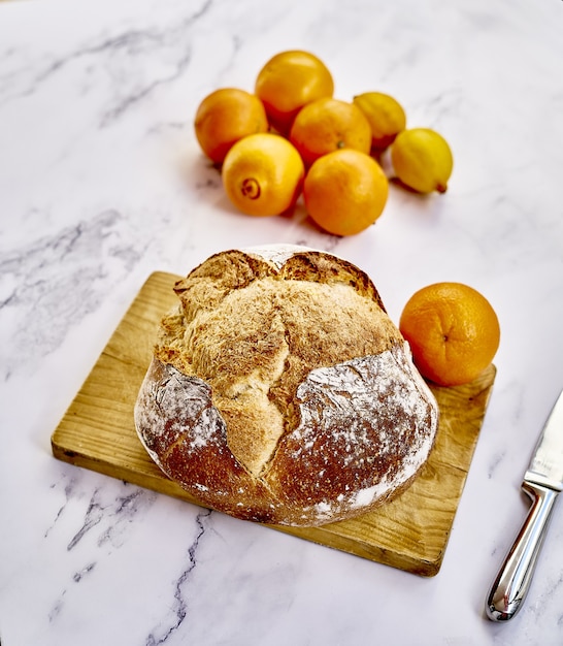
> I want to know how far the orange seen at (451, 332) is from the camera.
It's 36.8 inches away.
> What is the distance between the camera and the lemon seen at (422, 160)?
44.2 inches, roughly.
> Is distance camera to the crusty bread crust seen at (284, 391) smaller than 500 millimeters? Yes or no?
no
